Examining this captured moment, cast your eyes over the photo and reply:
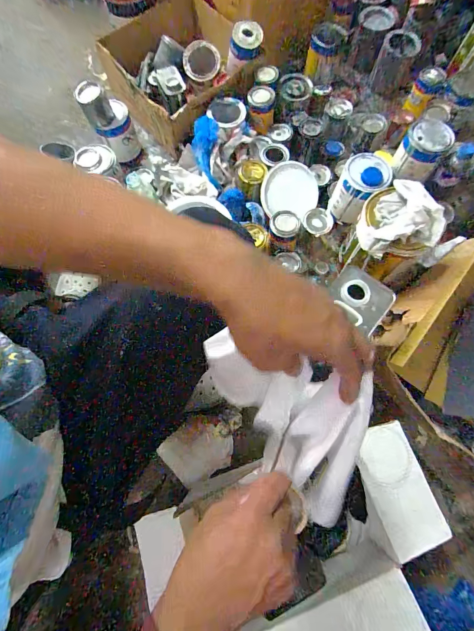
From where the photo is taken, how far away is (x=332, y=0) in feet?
3.558

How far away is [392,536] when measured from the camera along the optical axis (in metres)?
0.536

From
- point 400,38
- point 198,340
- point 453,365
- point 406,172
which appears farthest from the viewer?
point 400,38

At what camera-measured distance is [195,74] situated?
36.18 inches

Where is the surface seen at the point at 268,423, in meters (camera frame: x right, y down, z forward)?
(0.037, 0.125, 0.375)

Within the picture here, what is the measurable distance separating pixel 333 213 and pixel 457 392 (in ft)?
1.589

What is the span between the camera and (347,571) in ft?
1.871

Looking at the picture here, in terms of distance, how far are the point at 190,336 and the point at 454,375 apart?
1.843 feet

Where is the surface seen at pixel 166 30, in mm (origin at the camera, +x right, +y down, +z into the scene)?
(-226, -918, 1043)

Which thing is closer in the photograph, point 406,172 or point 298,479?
point 298,479

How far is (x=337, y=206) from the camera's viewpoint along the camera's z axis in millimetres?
792

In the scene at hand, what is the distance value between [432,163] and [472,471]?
0.687 meters

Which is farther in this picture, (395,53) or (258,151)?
(395,53)

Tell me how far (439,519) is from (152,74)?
4.088 ft

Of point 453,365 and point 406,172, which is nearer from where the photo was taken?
point 453,365

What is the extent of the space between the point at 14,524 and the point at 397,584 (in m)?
0.585

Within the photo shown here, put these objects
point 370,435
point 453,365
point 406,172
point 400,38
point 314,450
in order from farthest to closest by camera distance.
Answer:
point 400,38 > point 406,172 > point 453,365 > point 370,435 > point 314,450

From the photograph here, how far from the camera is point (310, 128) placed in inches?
35.54

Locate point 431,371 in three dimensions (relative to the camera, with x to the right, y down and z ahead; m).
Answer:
(0.407, 0.118, 0.677)

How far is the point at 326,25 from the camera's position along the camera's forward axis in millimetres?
985

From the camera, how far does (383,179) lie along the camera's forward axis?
70.6 cm

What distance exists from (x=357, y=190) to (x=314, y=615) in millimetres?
794

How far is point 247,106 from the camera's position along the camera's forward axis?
0.901 meters
